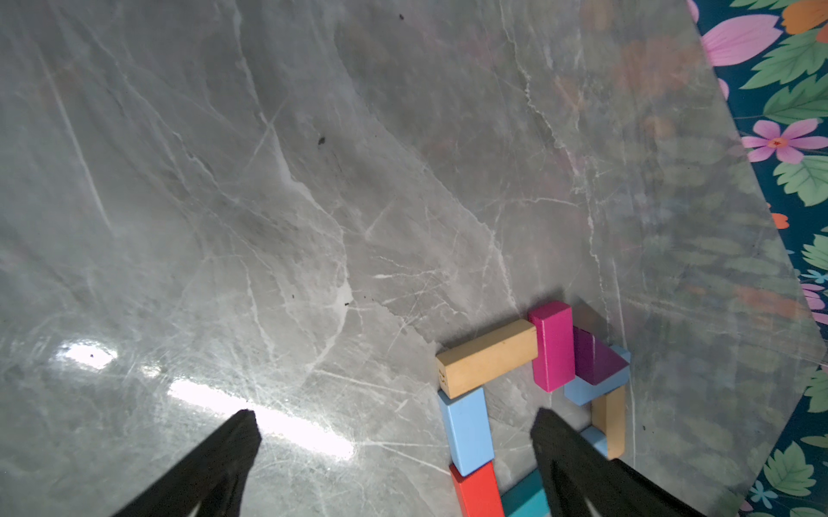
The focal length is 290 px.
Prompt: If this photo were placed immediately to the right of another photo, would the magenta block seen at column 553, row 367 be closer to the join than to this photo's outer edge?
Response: no

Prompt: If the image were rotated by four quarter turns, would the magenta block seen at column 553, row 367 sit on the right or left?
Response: right

